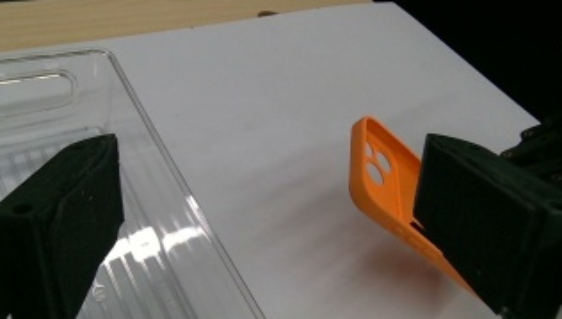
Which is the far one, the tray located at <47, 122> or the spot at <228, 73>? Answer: I'd go with the spot at <228, 73>.
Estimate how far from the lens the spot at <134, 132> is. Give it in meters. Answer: The spot at <134, 132> sits about 0.291 m away.
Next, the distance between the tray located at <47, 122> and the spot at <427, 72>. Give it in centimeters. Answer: Roughly 46.9 cm in a straight line.
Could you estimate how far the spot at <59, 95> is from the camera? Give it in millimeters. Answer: Depth: 279 mm.
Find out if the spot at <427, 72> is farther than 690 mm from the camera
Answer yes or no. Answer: no
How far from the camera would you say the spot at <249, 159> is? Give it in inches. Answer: The depth is 12.7 in.
